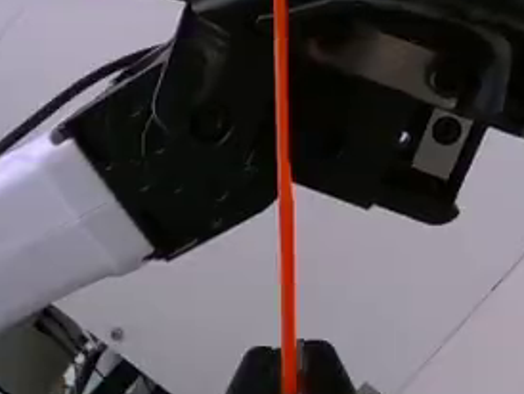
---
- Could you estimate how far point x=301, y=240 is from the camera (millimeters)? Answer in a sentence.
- From where the picture was taken, point x=301, y=240 is about 858 millimeters away.
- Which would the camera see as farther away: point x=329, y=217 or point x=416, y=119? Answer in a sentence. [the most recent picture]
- Of point x=329, y=217 and point x=416, y=119, the one farther from the camera is point x=329, y=217.
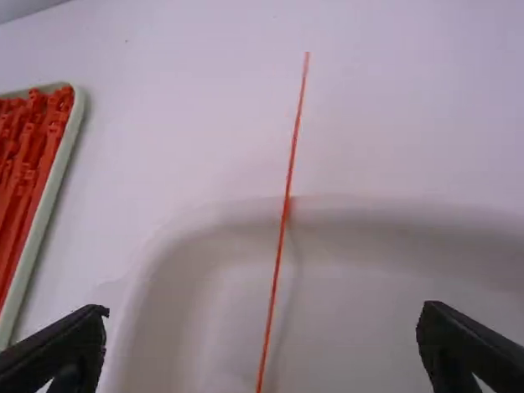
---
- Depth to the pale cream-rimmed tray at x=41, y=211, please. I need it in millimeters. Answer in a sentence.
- In camera coordinates, the pale cream-rimmed tray at x=41, y=211 has a depth of 241 millimeters.
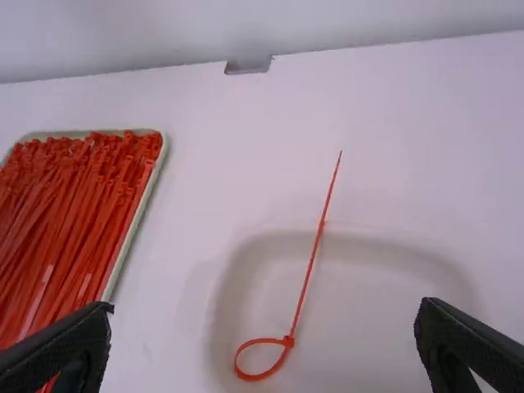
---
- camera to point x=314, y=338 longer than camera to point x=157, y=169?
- nope
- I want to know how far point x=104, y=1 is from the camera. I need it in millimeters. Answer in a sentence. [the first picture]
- Point x=104, y=1 is at a depth of 787 millimeters.
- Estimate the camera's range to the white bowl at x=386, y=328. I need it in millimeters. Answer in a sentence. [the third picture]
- Looking through the camera, the white bowl at x=386, y=328 is about 240 millimeters away.
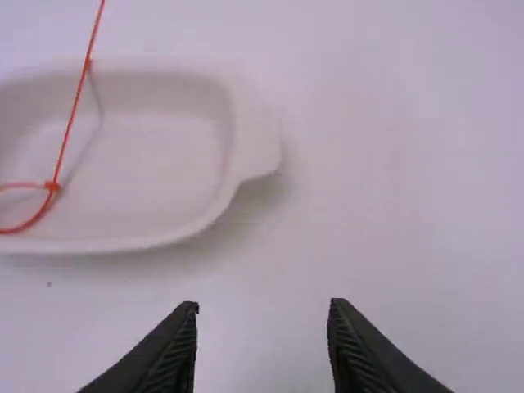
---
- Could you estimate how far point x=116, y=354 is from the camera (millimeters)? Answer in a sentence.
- The camera depth at point x=116, y=354 is 174 millimeters.
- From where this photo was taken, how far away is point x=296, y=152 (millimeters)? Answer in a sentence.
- Point x=296, y=152 is at a depth of 239 millimeters.
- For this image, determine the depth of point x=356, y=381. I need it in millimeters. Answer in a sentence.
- The range from the camera to point x=356, y=381 is 70 millimeters.
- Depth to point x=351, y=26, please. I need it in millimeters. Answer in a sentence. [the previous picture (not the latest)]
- The range from the camera to point x=351, y=26 is 402 millimeters.
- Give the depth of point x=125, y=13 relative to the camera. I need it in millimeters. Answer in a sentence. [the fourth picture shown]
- The distance from the camera to point x=125, y=13 is 339 millimeters.
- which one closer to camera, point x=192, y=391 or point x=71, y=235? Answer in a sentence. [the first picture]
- Of point x=192, y=391 and point x=71, y=235, the lower depth value goes to point x=71, y=235.
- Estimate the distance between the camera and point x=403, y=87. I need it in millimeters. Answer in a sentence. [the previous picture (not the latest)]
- The camera is separated from point x=403, y=87 by 353 millimeters.
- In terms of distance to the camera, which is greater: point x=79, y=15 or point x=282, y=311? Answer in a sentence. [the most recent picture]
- Of the pair point x=79, y=15 and point x=282, y=311, the one farther out is point x=79, y=15.
